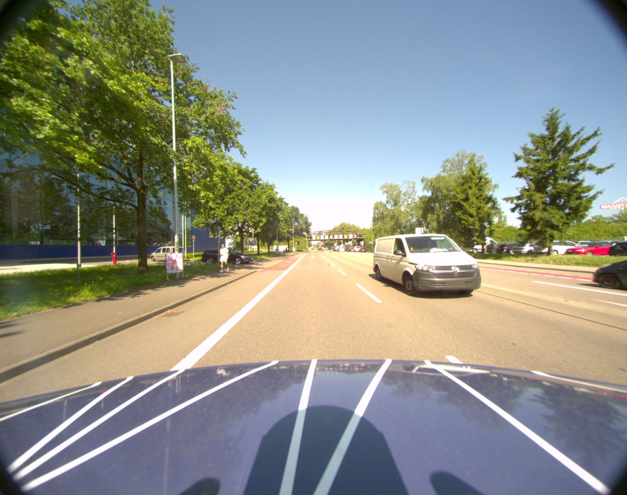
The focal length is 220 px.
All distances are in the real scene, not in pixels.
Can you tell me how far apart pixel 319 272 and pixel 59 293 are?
11.7m

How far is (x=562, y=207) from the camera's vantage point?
18828 millimetres

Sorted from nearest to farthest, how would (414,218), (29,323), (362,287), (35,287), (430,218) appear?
1. (29,323)
2. (362,287)
3. (35,287)
4. (430,218)
5. (414,218)

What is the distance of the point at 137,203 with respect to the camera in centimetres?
1324

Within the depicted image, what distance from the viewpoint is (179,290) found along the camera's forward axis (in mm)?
8535

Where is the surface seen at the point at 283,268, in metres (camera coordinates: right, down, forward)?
(-2.58, 1.52, 18.44)

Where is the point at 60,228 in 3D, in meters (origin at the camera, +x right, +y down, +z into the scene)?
(-46.09, -3.93, 39.95)

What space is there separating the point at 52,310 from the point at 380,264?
1001 centimetres

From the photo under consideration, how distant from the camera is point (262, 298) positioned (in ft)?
25.0

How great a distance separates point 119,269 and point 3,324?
1344 centimetres

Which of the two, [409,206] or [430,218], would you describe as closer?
[430,218]

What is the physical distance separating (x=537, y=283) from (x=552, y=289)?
1832 mm

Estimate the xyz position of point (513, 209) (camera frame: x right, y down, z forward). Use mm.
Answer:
(18951, -3820, 20958)

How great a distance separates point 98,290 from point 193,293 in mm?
3371

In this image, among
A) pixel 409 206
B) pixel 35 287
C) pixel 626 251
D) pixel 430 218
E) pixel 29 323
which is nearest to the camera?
pixel 29 323

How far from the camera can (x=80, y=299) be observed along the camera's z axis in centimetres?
647

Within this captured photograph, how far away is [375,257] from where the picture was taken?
385 inches

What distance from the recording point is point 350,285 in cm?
936

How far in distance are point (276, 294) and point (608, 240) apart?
7332 centimetres

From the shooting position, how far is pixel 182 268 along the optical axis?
10118 millimetres

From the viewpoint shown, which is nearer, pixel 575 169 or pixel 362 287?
pixel 362 287

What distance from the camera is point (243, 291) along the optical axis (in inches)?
348

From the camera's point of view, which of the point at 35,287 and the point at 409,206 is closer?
the point at 35,287
